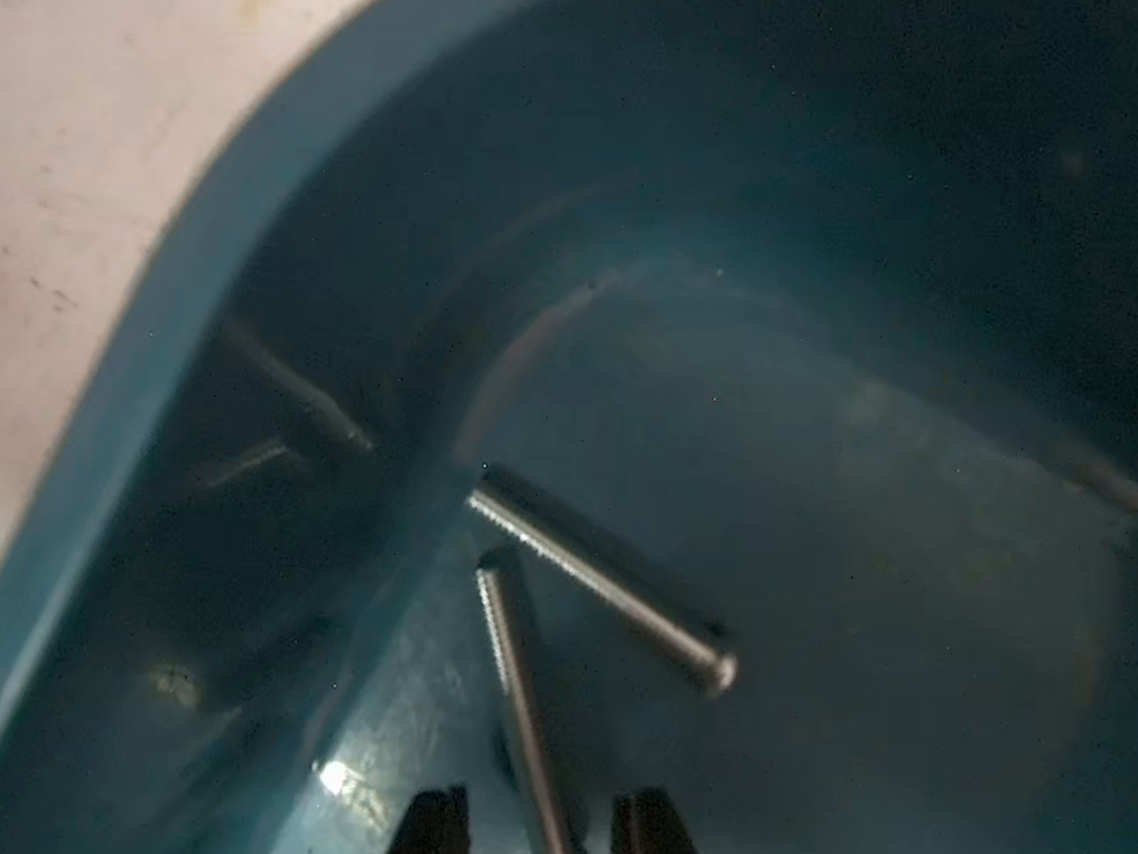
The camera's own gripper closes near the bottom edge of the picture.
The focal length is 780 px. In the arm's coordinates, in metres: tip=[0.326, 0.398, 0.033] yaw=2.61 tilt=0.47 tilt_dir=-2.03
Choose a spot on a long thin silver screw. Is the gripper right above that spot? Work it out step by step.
Long thin silver screw: pixel (666, 624)
Spot straight below the gripper: (573, 769)
Offset right in the picture ≈ 0.013 m
Offset up in the picture ≈ 0.021 m
Picture right, in the arm's axes = (cos(yaw), sin(yaw)) = (cos(2.61), sin(2.61)) = (-0.862, 0.507)
Picture up, in the arm's axes = (-sin(yaw), cos(yaw)) = (-0.507, -0.862)
Move = offset right * picture right + offset up * picture up = 0.013 * (-0.862, 0.507) + 0.021 * (-0.507, -0.862) = (-0.022, -0.012) m
Target = tip + move = (0.326, 0.398) + (-0.022, -0.012) = (0.304, 0.386) m
Distance to move = sqrt((-0.022)^2 + (-0.012)^2) = 0.025 m
Lined up (within 0.02 m)? 0.025 >= 0.02, so no
